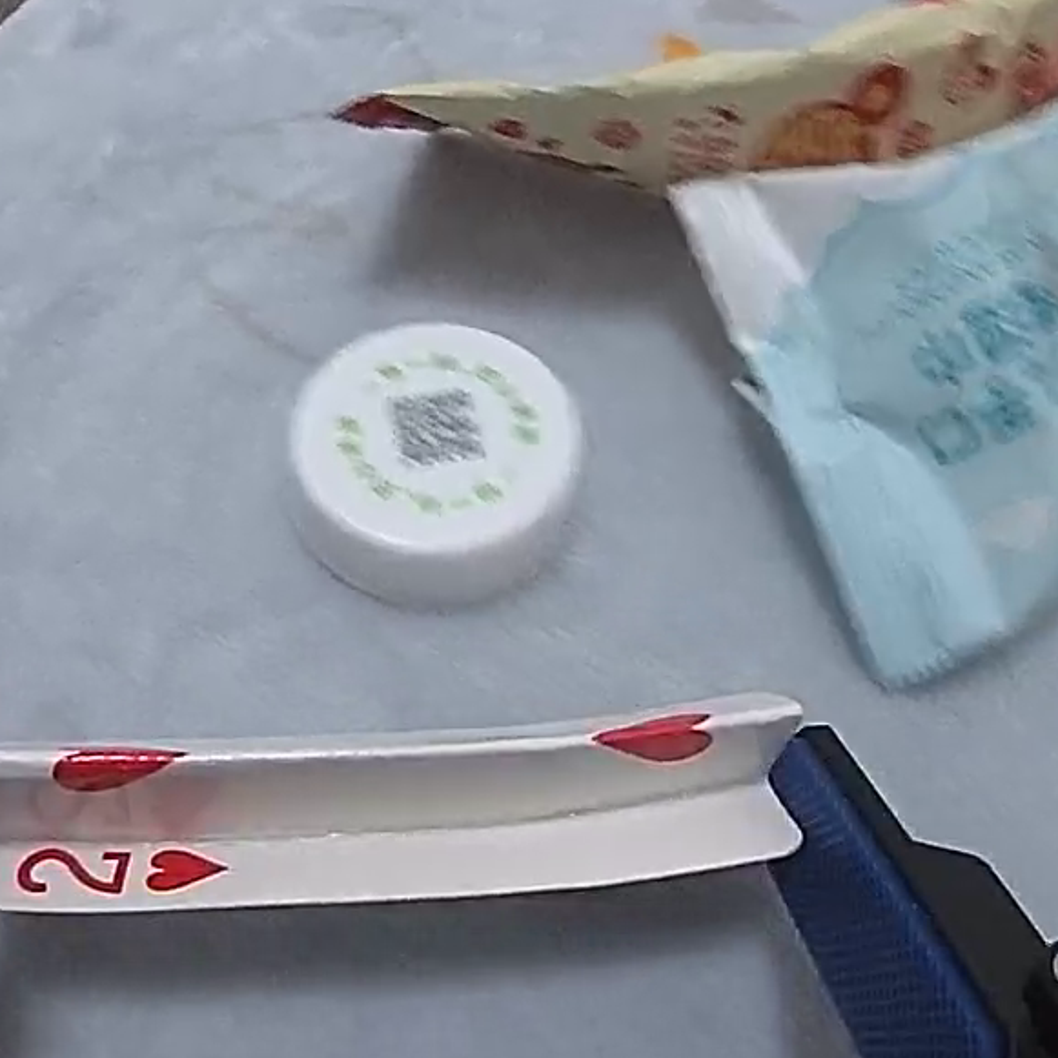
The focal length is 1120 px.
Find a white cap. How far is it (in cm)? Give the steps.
Position in the image: (436, 448)
Edges: (292, 465), (581, 465)
Apparent size = 581 - 292 = 289 px
Physical size ~ 3.7 cm
Depth = focal length * physical size / apparent size = 1120 * 3.7 / 289 = 14.3 cm
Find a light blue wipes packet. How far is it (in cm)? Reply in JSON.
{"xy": [982, 334], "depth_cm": 12.7}
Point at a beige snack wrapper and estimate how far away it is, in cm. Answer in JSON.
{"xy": [931, 71], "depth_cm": 14.7}
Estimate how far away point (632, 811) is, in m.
0.106
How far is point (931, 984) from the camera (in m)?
0.070
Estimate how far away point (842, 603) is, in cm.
13.8
